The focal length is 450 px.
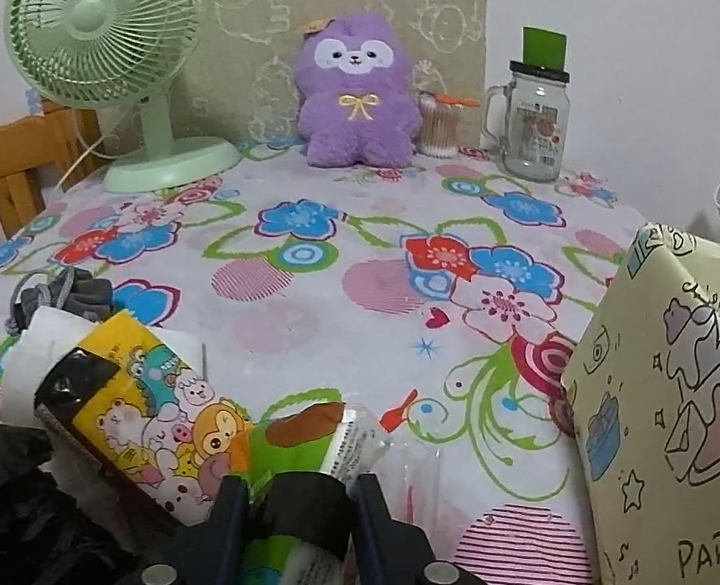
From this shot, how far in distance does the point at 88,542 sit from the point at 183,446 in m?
0.05

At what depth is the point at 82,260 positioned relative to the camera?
321mm

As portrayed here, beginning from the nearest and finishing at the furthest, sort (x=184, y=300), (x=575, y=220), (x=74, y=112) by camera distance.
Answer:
(x=184, y=300) < (x=575, y=220) < (x=74, y=112)

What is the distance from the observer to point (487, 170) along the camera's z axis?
52.4 centimetres

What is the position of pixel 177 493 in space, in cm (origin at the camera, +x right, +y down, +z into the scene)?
(-5.9, 6.4, 12.7)

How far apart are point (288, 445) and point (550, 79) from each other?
0.50 m

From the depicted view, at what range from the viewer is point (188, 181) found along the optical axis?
467 mm

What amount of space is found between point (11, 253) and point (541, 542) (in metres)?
0.48

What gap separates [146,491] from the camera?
0.397 ft

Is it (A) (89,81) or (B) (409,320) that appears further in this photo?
(A) (89,81)

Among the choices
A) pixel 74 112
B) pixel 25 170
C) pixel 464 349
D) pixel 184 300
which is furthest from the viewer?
pixel 25 170

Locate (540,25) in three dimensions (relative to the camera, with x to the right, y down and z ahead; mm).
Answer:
(266, -392, 528)

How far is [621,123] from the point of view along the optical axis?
59.6 cm

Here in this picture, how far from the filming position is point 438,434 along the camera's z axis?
0.609 feet

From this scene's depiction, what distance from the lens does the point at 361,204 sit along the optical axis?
1.315ft

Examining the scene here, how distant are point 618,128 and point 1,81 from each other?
970mm

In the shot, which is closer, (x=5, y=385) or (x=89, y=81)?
(x=5, y=385)

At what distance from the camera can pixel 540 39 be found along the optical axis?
42.7 centimetres

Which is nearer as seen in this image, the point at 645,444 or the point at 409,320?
the point at 645,444

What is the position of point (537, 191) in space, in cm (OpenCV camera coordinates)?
(20.1, -11.9, 47.4)

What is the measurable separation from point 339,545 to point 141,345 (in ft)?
0.32

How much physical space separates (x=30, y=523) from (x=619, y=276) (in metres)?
0.22

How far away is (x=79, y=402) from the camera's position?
12.2 centimetres
